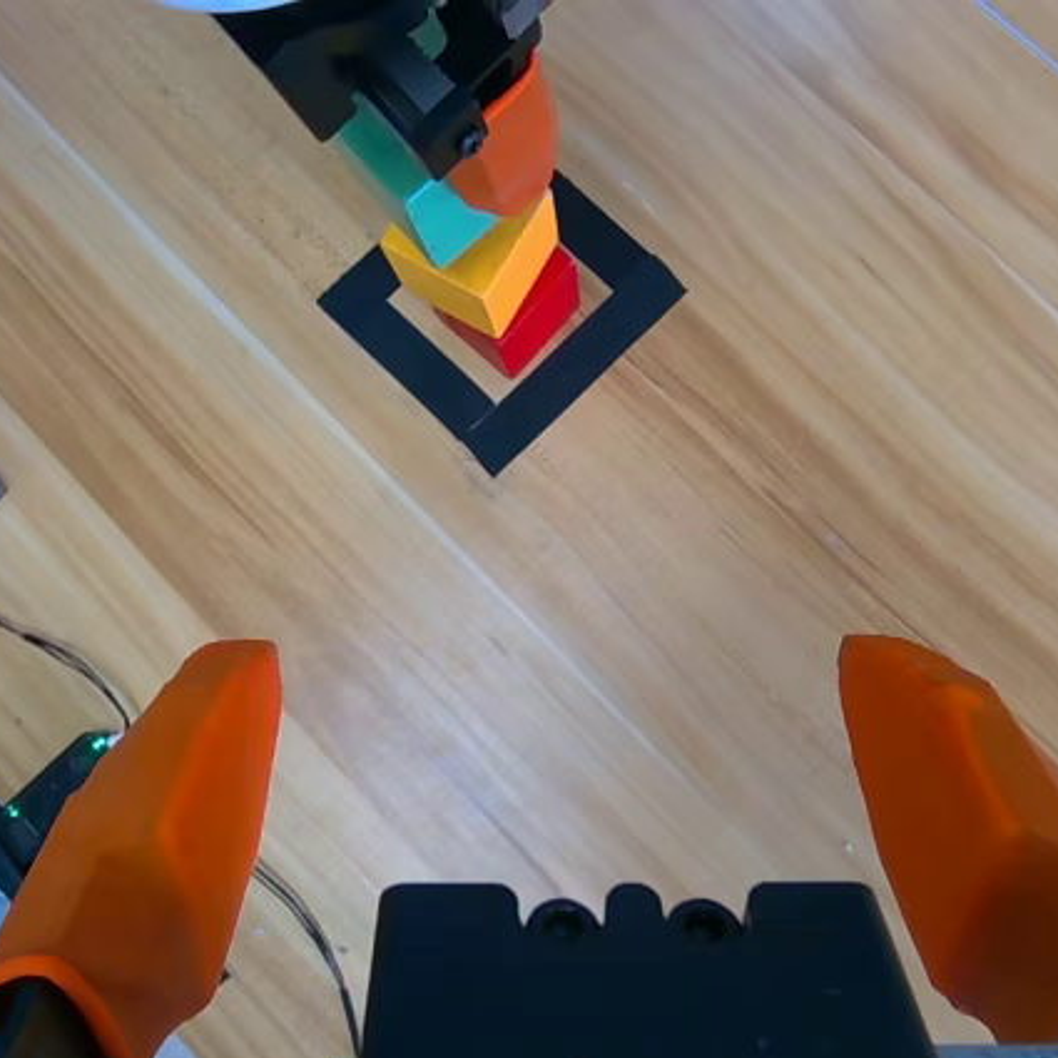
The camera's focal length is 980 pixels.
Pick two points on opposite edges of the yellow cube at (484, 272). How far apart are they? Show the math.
Physical span: about 4.7 cm
Endpoints: (409, 289), (547, 258)
Span in the image = sqrt((547 - 409)^2 + (289 - 258)^2) = 141 px
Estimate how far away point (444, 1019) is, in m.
0.078
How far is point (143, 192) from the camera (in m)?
0.395
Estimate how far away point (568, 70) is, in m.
0.380
